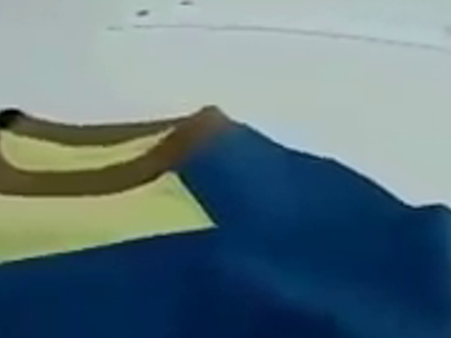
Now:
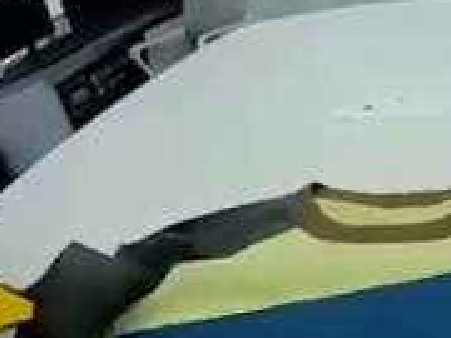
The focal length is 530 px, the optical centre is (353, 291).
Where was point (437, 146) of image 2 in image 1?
[181, 62]
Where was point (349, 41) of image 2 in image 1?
out of view
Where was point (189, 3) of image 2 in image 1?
out of view
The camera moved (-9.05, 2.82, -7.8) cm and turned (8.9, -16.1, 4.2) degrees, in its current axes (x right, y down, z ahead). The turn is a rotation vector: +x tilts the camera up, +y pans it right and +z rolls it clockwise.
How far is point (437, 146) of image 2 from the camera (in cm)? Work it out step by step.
Match in image 1: (181, 62)
Lens distortion: too large to triangulate
Depth ≈ 39.7 cm
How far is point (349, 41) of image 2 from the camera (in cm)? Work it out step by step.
Match in image 1: out of view, so can't triangulate
Depth ≈ 72.0 cm
